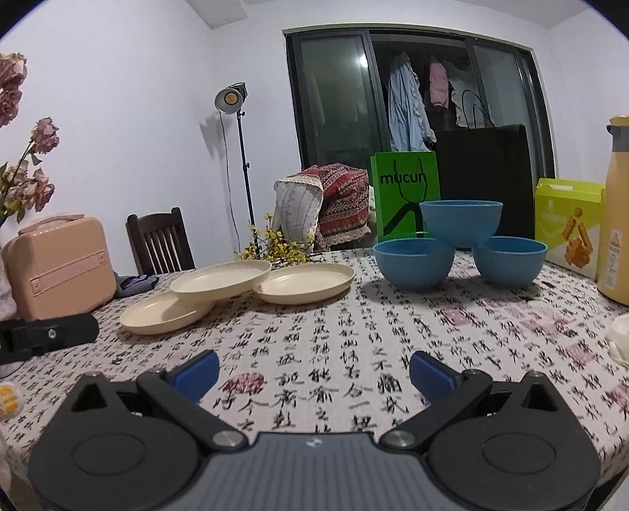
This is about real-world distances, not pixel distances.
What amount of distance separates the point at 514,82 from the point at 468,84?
0.643 metres

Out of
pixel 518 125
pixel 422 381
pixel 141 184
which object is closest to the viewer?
pixel 422 381

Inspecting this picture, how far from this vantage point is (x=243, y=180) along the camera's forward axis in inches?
81.93

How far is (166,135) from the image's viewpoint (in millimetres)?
1299

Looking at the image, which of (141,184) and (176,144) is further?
(176,144)

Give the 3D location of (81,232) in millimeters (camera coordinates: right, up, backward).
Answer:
(-607, 131, -568)

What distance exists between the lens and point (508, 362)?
25.9cm

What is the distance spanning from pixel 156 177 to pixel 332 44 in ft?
6.203

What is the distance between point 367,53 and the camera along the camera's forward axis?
73.49 inches

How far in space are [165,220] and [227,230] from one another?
90.8 centimetres

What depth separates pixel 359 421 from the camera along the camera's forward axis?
22.7 centimetres

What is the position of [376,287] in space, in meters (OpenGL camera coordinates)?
(0.113, -0.007, -0.546)

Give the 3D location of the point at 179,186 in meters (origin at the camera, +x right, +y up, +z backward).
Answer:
(-0.773, 0.549, -1.458)

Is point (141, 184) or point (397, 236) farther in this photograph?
point (141, 184)

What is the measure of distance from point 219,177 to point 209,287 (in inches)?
70.77

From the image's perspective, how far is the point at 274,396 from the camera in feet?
0.899

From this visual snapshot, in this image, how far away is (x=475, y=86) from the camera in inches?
92.99

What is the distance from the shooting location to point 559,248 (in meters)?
0.504

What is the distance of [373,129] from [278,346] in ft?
7.436

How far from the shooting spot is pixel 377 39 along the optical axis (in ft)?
6.247

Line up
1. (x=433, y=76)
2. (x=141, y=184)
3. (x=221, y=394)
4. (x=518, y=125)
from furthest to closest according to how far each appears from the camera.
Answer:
(x=433, y=76), (x=141, y=184), (x=518, y=125), (x=221, y=394)

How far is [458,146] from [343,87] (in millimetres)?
1861
